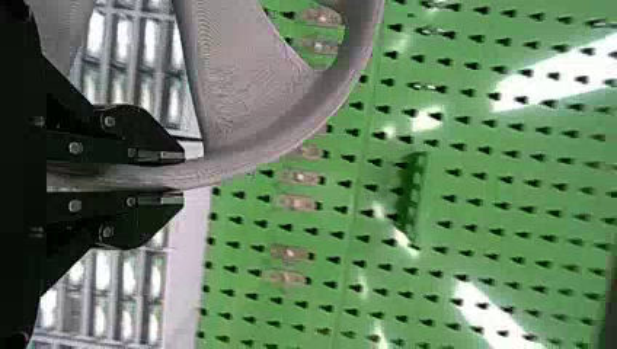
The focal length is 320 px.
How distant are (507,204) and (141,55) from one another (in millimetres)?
668

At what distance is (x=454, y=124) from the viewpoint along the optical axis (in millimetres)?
579

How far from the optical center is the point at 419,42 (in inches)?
22.47

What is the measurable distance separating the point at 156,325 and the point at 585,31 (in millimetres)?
879

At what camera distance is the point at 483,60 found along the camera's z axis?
1.861ft

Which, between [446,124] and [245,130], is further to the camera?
[446,124]

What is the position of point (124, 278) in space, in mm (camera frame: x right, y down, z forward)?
(-278, 151, 467)

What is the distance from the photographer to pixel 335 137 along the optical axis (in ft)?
1.941

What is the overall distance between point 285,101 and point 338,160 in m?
0.417

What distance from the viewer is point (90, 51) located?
0.448 meters

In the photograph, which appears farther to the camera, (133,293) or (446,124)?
(446,124)

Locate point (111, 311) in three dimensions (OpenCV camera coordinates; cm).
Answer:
(-30.5, 20.7, 47.8)

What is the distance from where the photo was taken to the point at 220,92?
164mm

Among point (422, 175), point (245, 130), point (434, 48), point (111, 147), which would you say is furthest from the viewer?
point (434, 48)

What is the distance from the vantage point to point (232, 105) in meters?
0.168

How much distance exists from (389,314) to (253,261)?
285 millimetres

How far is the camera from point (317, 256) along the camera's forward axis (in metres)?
0.610

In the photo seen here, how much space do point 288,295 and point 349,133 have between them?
0.341 metres

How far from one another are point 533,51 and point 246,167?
0.635 meters

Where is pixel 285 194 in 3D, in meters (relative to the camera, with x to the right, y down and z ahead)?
(-0.046, 0.032, 0.603)

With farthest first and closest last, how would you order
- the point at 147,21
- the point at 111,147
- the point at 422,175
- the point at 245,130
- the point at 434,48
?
the point at 434,48, the point at 422,175, the point at 147,21, the point at 245,130, the point at 111,147

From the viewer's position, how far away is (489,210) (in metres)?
0.587

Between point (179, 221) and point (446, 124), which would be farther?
point (446, 124)
